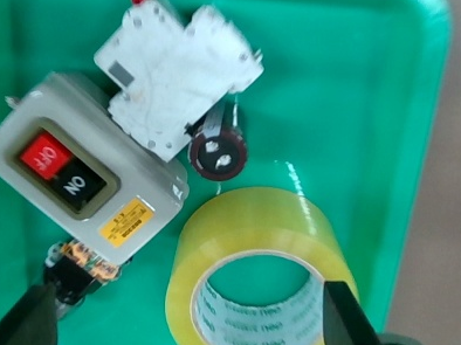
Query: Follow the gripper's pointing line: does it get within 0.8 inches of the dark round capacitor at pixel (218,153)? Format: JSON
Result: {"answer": false}
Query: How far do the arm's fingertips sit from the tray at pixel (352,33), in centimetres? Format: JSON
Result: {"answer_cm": 16.8}
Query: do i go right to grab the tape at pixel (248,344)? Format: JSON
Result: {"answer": true}
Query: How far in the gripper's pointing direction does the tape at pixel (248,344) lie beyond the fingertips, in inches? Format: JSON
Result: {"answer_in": 4.5}
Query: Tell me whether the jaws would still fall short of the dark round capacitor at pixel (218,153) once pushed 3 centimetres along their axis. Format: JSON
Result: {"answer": true}
